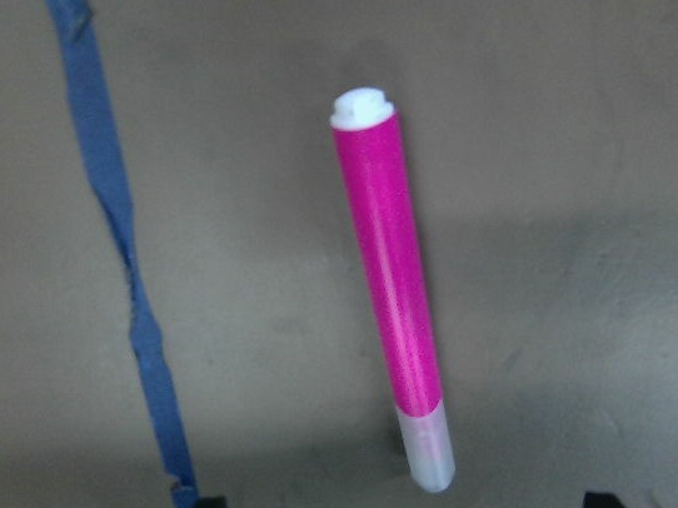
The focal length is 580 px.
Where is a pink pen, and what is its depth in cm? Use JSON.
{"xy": [365, 128], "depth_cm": 13.4}
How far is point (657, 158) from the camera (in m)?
0.150
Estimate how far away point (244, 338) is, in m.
0.169
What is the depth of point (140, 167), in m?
0.141
